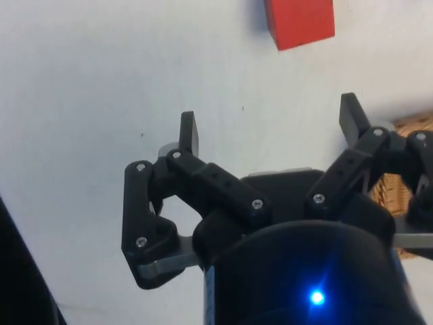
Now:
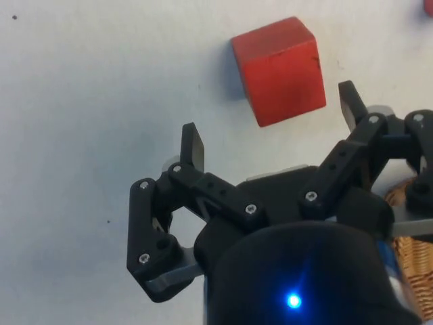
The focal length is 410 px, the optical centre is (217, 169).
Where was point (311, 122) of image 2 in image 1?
[321, 58]
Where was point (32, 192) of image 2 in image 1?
[81, 102]
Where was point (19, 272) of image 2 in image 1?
[61, 176]
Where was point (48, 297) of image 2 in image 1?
[83, 202]
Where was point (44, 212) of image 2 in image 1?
[89, 122]
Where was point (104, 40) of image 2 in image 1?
out of view
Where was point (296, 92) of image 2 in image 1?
[311, 21]
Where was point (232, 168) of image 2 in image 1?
[250, 95]
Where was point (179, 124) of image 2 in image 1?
[209, 51]
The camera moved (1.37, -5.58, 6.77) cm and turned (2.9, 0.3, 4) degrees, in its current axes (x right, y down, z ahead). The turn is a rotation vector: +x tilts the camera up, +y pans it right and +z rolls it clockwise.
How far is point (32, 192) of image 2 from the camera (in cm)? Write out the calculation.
Same point in image 1: (81, 102)
Lens distortion: small
With the camera's turn undone = (81, 102) rotated by (-2.9, -0.3, -4) degrees = (76, 133)
Disparity in y = 133 - 192 = -59 px
Pixels from centre = 133 - 169 = -36 px
Depth = (focal length * move down - pixels from centre * move ahead) / disparity = (410 * (-5.58) - (-36) * 6.77) / (-59) = (-2287.8 - (-243.72)) / (-59) = -2044.08 / (-59) = 34.6 cm
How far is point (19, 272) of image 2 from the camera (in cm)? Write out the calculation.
Same point in image 1: (61, 176)
Lens distortion: small
With the camera's turn undone = (61, 176) rotated by (-2.9, -0.3, -4) degrees = (60, 208)
Disparity in y = 208 - 272 = -64 px
Pixels from centre = 208 - 169 = 39 px
Depth = (focal length * move down - pixels from centre * move ahead) / disparity = (410 * (-5.58) - 39 * 6.77) / (-64) = (-2287.8 - 264.03) / (-64) = -2551.83 / (-64) = 39.9 cm
